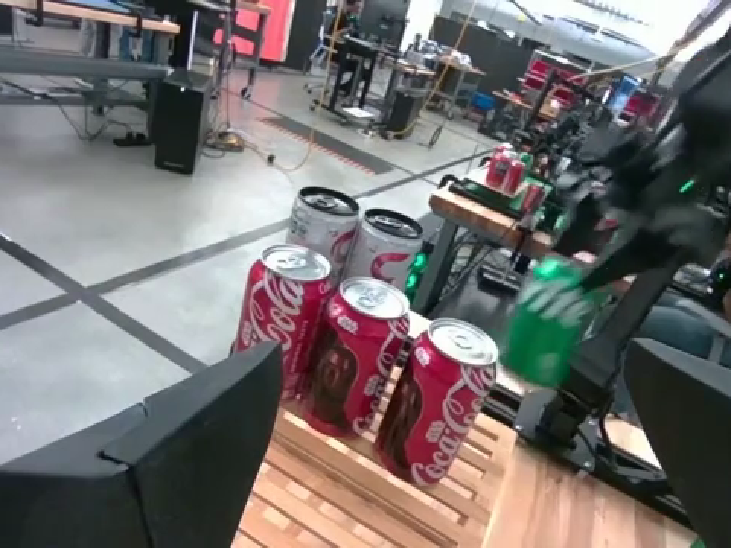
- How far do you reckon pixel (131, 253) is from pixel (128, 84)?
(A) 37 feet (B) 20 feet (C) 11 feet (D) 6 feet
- D
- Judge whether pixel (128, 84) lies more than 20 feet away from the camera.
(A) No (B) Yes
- A
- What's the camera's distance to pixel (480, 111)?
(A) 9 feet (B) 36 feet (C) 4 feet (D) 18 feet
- D
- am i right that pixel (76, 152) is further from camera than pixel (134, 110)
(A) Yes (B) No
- B
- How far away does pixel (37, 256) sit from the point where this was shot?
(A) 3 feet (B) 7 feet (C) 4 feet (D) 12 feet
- B
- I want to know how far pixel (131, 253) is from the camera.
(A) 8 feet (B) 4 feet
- A
